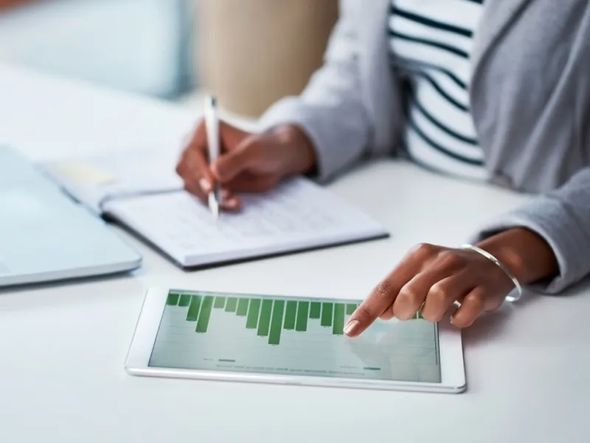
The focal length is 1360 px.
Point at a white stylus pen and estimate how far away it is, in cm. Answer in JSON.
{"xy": [212, 148], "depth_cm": 106.1}
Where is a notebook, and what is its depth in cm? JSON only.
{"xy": [192, 222], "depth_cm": 99.0}
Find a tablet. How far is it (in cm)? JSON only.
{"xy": [290, 342], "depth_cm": 84.1}
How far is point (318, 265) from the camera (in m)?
0.945
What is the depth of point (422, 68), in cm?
113.8
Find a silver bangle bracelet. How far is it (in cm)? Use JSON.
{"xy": [501, 267], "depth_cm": 89.9}
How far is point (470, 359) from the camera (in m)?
0.836
